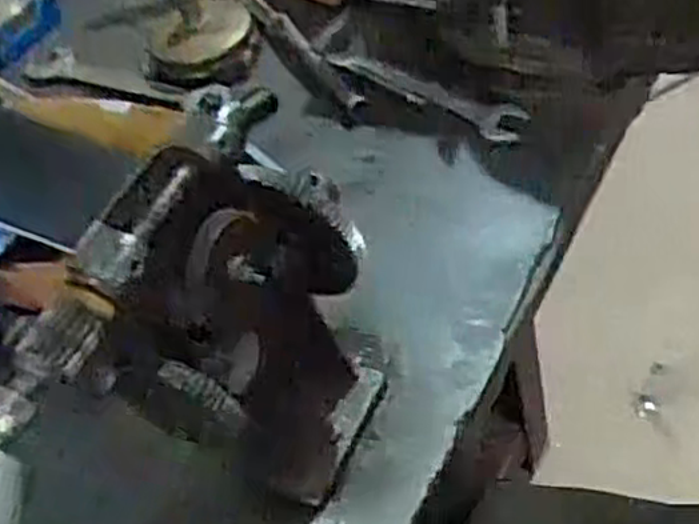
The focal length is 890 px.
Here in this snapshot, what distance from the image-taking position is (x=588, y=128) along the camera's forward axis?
2.014 ft

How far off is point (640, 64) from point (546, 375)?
1.987 feet

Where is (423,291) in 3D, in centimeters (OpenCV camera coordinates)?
(4.5, 1.8, 52.7)

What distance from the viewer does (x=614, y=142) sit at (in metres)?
0.610

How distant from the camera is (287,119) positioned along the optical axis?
0.635 m

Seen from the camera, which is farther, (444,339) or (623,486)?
(623,486)

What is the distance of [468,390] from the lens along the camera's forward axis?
18.64 inches

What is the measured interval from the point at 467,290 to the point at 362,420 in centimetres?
10.8

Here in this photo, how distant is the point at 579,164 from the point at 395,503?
11.31 inches

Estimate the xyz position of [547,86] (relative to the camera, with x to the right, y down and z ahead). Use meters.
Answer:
(0.137, -0.121, 0.613)

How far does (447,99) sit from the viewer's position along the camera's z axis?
0.625 m

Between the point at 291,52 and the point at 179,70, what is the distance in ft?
0.280

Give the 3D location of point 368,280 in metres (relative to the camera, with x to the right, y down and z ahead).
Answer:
(0.013, 0.012, 0.535)

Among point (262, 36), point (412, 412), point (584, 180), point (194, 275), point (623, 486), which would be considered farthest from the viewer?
point (623, 486)

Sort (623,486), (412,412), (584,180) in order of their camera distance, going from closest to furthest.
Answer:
(412,412) → (584,180) → (623,486)

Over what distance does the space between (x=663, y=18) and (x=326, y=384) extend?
32.9 cm

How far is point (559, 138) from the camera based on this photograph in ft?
1.990

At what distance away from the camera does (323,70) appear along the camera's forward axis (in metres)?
0.665

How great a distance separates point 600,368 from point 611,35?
63.0cm

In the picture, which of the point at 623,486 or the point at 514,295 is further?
the point at 623,486

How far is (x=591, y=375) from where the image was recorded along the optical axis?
112.6 cm

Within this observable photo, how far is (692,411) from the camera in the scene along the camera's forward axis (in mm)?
1117

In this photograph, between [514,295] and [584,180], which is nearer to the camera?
[514,295]
